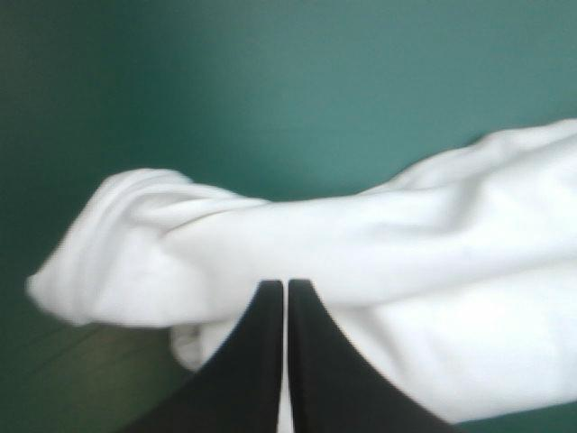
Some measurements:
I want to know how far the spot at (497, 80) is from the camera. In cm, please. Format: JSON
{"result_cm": 22.0}
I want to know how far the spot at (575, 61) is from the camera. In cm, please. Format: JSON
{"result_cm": 21.9}
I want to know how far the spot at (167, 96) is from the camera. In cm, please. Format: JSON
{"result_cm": 22.1}
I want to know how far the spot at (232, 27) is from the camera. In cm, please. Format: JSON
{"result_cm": 22.0}
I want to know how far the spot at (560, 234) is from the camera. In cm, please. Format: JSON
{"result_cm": 18.9}
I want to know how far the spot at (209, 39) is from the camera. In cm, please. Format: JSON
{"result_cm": 22.0}
